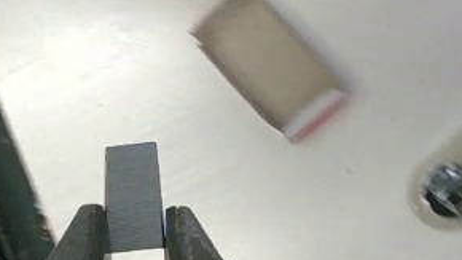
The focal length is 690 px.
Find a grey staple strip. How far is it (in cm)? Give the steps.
Pixel: (131, 158)
Edges: (105, 199), (162, 195)
Apparent size = √((162 - 105)² + (199 - 195)²) = 57 px
True size ≈ 1.2 cm
Distance from the camera = focal length · true size / apparent size = 690 · 1.2 / 57 = 14.5 cm
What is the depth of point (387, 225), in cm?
36.2
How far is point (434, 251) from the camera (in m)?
0.356
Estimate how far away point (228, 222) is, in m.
0.385
